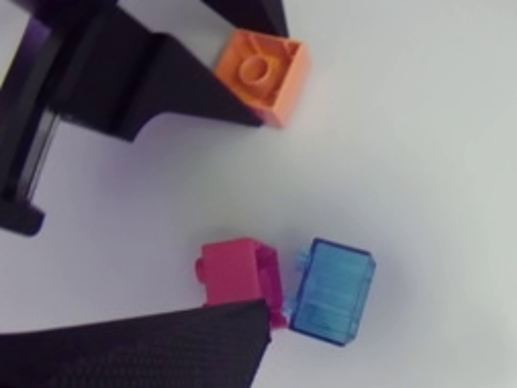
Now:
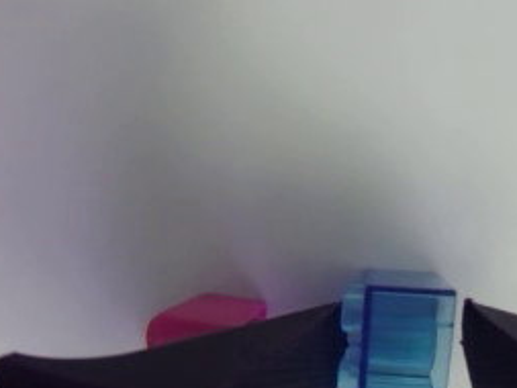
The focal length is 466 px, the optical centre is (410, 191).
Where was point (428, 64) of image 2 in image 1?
[396, 104]
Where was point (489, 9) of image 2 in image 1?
[440, 66]
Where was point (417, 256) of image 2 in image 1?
[386, 232]
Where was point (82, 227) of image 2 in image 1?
[147, 211]
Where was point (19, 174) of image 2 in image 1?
[99, 174]
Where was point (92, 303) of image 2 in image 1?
[148, 266]
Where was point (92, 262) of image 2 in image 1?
[152, 236]
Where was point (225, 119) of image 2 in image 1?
[258, 139]
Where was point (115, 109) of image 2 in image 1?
[179, 131]
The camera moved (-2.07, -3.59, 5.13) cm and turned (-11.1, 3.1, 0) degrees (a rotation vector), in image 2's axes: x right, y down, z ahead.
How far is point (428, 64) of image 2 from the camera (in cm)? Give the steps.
In image 1: (396, 104)
Lens distortion: small
With the camera's turn undone = (396, 104) rotated by (11.1, -3.1, 0) degrees = (369, 5)
Parallax in x = 369 - 428 = -59 px
Pixels from centre = 369 - 410 = -41 px
Depth = (focal length * move right - pixels from centre * move ahead) / parallax = (466 * (-2.07) - (-41) * 5.13) / (-59) = (-964.62 - (-210.33)) / (-59) = -754.29 / (-59) = 12.8 cm
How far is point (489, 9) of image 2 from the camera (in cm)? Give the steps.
In image 1: (440, 66)
Lens distortion: too large to triangulate
Estimated depth ≈ 13.0 cm
